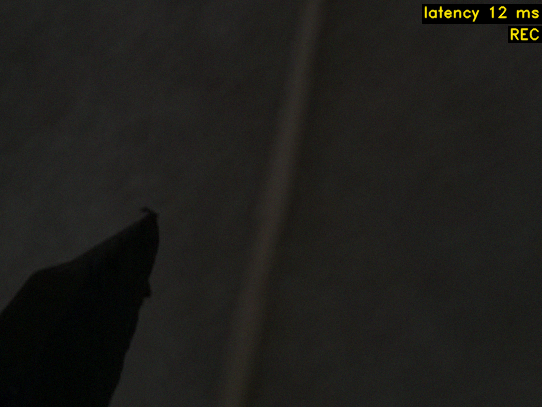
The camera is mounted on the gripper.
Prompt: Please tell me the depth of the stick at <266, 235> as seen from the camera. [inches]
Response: 11.7

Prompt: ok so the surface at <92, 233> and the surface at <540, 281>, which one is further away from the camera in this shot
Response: surface at <92, 233>

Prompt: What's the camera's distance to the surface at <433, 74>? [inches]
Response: 11.2

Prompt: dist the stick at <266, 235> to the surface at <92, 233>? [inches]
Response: 4.7

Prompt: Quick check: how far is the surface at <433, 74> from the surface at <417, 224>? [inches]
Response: 2.8

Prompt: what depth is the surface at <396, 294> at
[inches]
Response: 10.7

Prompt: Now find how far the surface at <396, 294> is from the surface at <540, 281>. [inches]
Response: 3.2

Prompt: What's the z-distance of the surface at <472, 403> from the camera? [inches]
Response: 10.1

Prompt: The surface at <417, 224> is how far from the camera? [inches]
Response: 10.7

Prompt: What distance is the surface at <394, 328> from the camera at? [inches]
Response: 10.6

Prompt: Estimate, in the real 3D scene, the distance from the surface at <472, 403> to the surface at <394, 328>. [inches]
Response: 2.1

